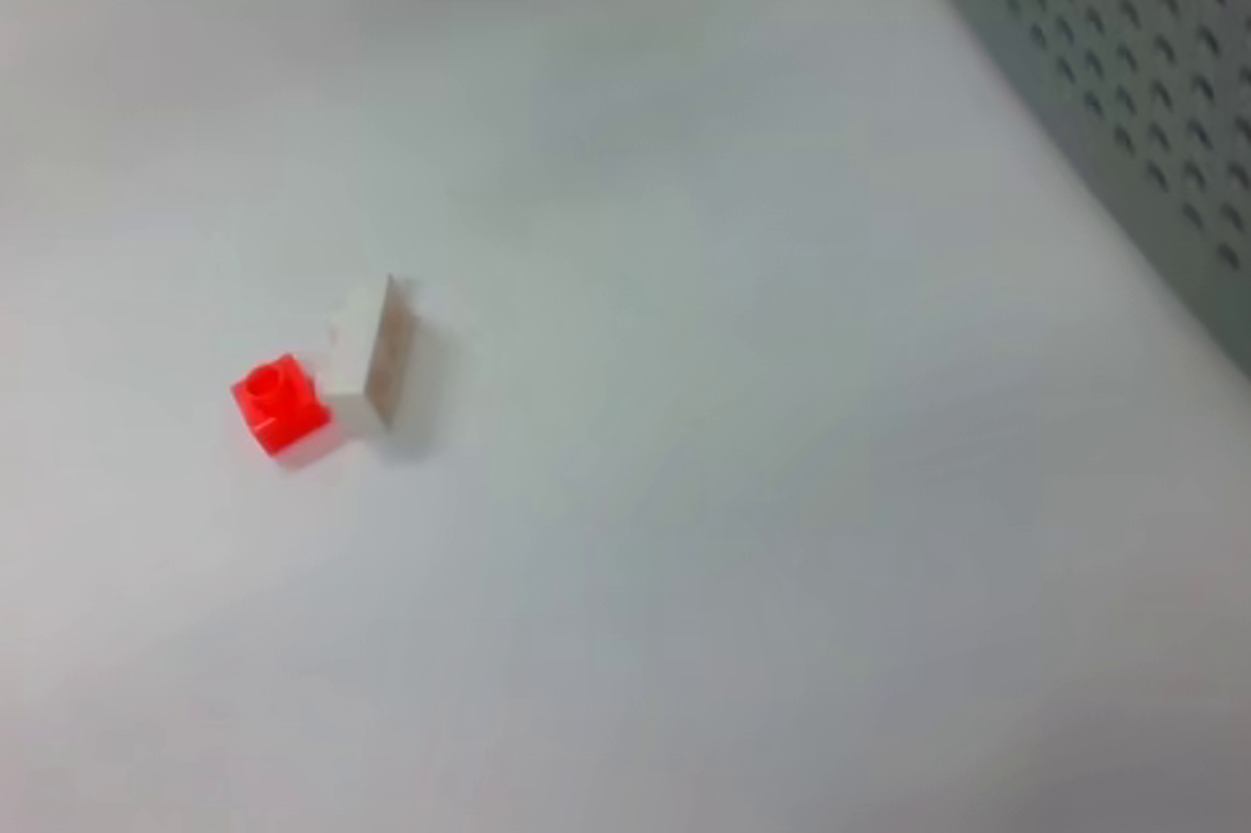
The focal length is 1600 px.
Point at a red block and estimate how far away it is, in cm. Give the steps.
Position in the image: (281, 408)
Opposite edges: (258, 367), (300, 438)
Size in pixels = √((300 - 258)² + (438 - 367)²) = 82 px
Physical size ≈ 1.8 cm
Depth = focal length × physical size / size in pixels = 1600 × 1.8 / 82 = 35.1 cm
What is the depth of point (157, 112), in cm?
42.4
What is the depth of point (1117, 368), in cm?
30.0
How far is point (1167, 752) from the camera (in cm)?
25.7
